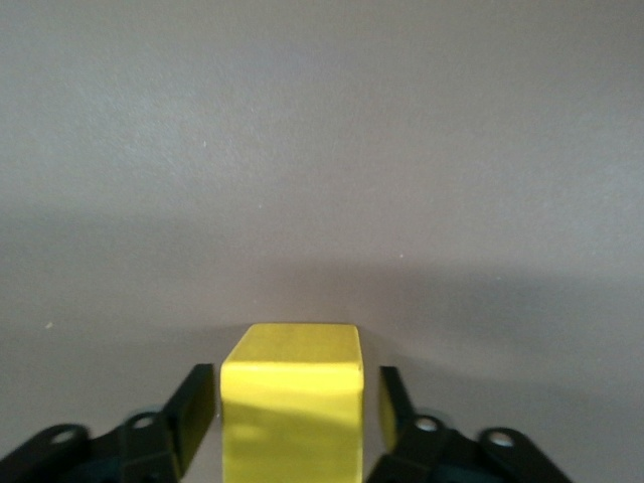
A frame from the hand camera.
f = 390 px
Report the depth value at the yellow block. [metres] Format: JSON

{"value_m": 0.133}

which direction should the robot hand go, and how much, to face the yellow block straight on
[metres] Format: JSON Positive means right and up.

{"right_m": 0.000, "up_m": 0.018}

